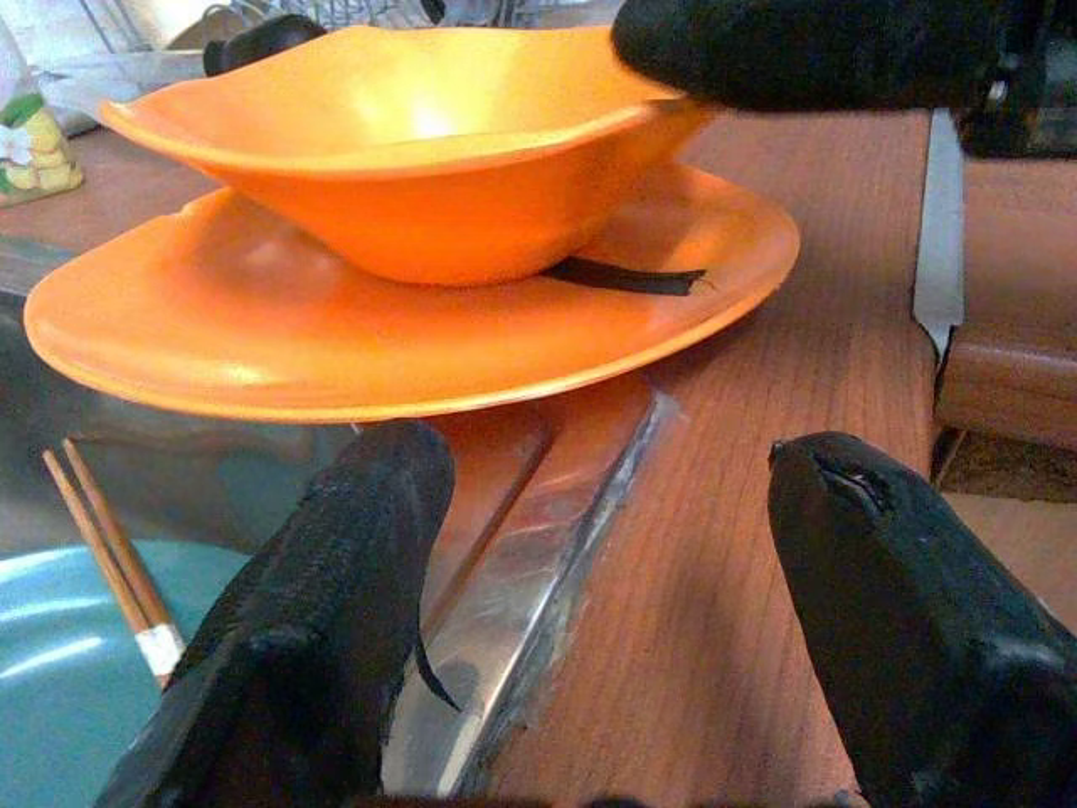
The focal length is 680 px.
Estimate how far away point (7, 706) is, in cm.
25.1
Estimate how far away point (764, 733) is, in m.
0.120
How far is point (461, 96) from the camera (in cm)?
29.1
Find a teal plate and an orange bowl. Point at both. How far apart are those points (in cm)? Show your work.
Teal plate: at (54, 652), depth ≈ 26.8 cm
Orange bowl: at (446, 155), depth ≈ 14.3 cm
Gap across the image ≈ 22.9 cm
Depth gap = 26.8 − 14.3 = 12.5 cm
Straight-line distance = √(gap across the image² + depth gap²) = √(22.9² + 12.5²) = 26.1 cm
